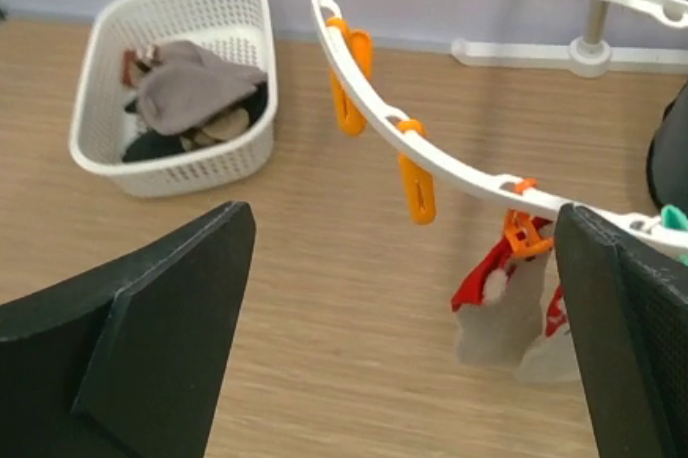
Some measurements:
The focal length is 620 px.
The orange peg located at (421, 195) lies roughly 17.5 centimeters from the fingertips.
